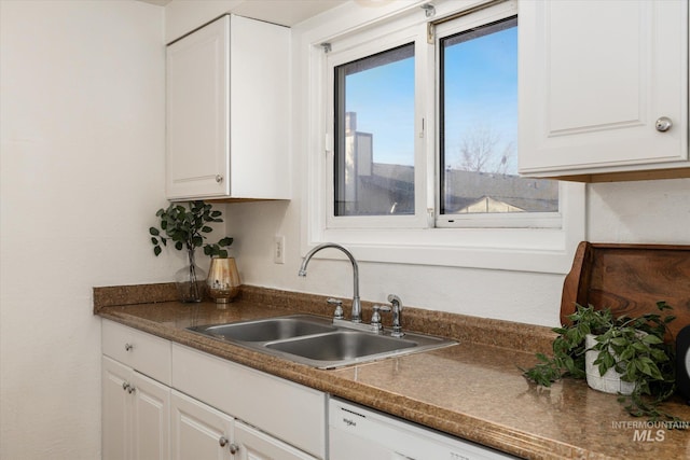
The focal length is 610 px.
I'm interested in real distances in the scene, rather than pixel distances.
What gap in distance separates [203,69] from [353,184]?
2.72ft

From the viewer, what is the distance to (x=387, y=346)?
1.97 metres

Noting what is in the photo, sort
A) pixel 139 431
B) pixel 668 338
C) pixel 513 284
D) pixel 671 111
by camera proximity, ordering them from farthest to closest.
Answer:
pixel 139 431
pixel 513 284
pixel 668 338
pixel 671 111

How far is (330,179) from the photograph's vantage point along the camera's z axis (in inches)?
101

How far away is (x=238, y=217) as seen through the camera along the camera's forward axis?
9.86 feet

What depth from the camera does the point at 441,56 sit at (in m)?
2.13

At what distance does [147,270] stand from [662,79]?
2372 mm

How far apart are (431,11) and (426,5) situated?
26 mm

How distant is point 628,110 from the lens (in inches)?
47.5

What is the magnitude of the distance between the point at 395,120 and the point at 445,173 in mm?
337

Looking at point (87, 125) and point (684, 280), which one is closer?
point (684, 280)

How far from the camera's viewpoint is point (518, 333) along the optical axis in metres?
1.75

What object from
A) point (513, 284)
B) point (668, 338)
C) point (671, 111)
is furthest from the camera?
point (513, 284)

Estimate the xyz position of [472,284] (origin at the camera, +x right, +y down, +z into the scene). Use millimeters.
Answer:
(399, 172, 1902)

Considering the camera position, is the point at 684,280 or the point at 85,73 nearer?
the point at 684,280

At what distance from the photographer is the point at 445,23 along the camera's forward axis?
2098 millimetres

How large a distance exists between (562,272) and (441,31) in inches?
37.8

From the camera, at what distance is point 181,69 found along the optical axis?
2.80 meters

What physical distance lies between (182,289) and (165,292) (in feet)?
0.42

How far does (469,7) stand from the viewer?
1961mm

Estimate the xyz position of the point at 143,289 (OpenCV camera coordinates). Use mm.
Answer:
(-947, 279, 2867)

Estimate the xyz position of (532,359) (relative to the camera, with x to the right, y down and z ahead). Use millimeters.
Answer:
(502, 348, 1636)
